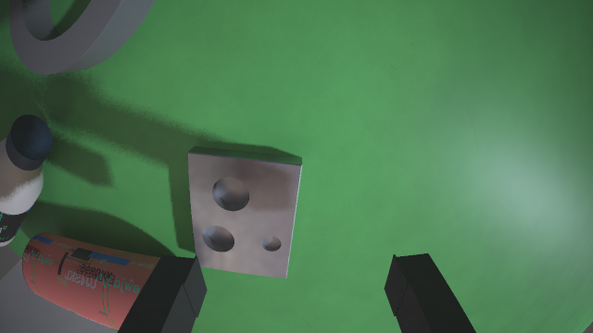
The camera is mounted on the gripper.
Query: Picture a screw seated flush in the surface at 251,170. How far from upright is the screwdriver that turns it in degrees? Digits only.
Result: 0
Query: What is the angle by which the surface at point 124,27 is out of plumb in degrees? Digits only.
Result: 0
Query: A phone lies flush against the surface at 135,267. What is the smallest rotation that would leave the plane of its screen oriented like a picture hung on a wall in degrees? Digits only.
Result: 1
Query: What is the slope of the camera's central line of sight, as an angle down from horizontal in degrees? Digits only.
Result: 69
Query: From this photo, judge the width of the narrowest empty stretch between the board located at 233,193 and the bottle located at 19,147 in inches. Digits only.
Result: 4
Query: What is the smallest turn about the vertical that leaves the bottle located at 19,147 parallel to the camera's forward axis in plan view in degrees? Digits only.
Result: 61
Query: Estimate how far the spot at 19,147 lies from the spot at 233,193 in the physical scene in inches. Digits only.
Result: 5
